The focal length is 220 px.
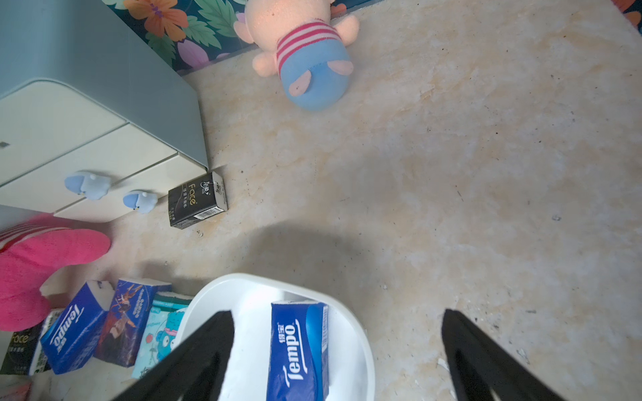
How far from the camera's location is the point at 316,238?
256 millimetres

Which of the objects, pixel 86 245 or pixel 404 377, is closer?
pixel 404 377

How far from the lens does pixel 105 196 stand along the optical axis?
270 mm

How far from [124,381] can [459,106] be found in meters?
0.486

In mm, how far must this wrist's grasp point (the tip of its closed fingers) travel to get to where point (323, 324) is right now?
124

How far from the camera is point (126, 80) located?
0.716 feet

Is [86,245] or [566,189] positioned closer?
[566,189]

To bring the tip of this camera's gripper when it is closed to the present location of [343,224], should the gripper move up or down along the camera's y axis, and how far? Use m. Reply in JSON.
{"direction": "up", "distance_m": 0.021}

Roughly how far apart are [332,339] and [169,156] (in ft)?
0.830

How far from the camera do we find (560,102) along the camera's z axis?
24.7cm

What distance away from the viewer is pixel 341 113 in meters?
0.296

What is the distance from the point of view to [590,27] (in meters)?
0.266

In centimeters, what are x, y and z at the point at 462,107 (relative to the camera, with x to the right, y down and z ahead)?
(15.9, -9.8, 26.7)

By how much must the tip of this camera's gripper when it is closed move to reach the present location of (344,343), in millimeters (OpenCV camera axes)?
(15, 82, 123)

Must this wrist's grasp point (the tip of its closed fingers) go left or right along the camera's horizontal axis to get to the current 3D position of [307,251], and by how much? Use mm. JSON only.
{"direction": "left", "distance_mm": 24}

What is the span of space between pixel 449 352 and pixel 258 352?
0.208 metres

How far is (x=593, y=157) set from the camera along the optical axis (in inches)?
8.88

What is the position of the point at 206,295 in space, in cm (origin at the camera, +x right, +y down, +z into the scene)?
(-10.5, 8.0, 19.4)

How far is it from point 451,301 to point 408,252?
0.181 ft

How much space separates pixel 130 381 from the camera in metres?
0.252

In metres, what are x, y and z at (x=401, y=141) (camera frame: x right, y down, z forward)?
(0.087, -0.061, 0.269)

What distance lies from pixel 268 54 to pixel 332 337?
0.970 feet

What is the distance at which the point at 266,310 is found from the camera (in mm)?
244

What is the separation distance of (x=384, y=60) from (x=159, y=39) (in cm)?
34.7

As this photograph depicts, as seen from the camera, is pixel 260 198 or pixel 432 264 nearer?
pixel 432 264
